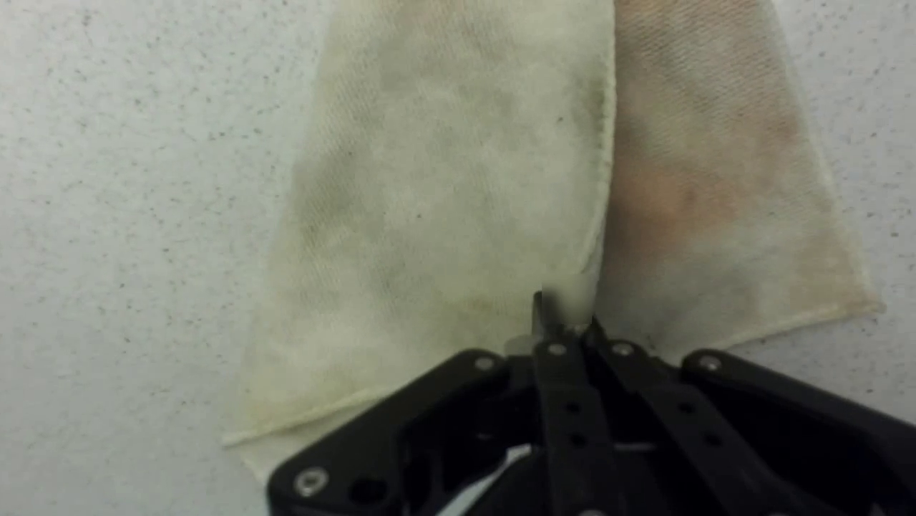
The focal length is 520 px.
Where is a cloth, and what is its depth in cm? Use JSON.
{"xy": [444, 217], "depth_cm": 21.2}
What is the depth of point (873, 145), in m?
0.20
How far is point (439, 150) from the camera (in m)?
0.21
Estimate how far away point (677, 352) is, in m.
0.23
